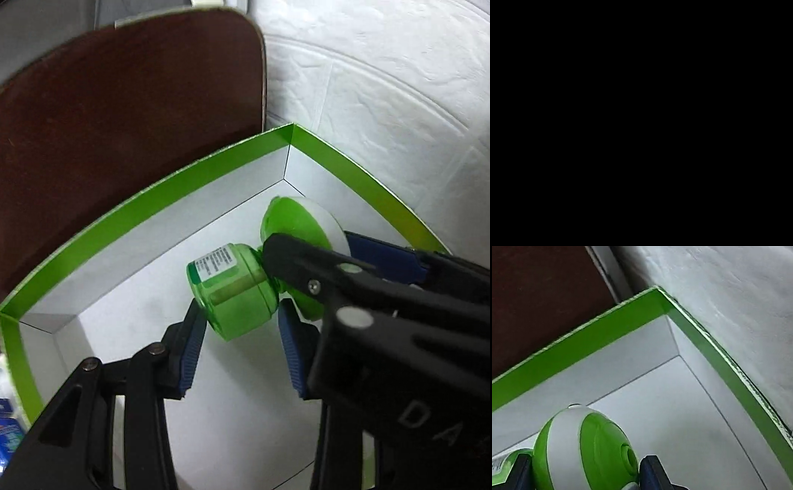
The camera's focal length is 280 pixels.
Weighing the spot at pixel x=537, y=270 against the spot at pixel x=614, y=404 for camera distance, the nearer is the spot at pixel x=537, y=270.
The direct distance between the spot at pixel x=644, y=452 and the spot at pixel x=664, y=461 works out to 1.5 cm.
The z-distance from the camera to the spot at pixel x=505, y=287 is 13.2 cm.
The z-distance from the camera to the spot at pixel x=537, y=309 is 14.8 cm.
